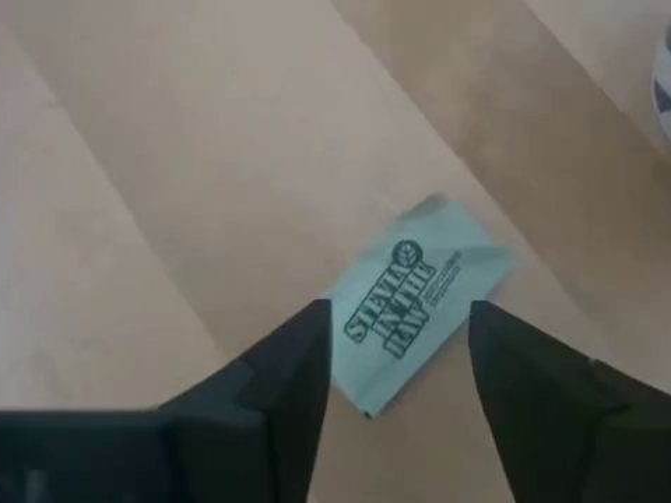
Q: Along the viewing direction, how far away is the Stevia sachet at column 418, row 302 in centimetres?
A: 14.1 cm
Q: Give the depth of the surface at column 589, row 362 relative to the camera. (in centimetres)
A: 7.0 cm
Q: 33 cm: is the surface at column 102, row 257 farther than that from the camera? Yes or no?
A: No
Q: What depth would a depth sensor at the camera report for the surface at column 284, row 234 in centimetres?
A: 15.0 cm
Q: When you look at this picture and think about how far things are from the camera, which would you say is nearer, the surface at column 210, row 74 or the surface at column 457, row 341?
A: The surface at column 457, row 341
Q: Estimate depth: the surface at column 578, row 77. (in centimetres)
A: 14.3 cm
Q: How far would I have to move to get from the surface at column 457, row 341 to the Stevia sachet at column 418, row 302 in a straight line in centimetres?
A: 1.7 cm
